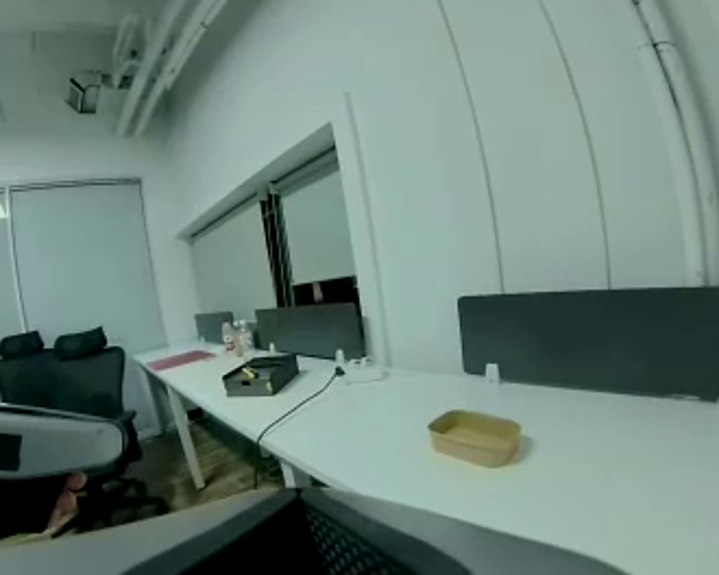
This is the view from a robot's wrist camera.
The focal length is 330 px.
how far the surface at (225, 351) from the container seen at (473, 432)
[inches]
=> It's about 67.6 inches.
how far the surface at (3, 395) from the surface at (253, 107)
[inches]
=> It's about 101.6 inches.
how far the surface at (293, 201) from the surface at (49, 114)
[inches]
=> It's about 101.1 inches.
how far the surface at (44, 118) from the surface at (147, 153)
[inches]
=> It's about 40.5 inches.
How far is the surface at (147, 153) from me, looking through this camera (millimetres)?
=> About 2717 millimetres.
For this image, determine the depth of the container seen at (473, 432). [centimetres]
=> Depth: 65.4 centimetres.
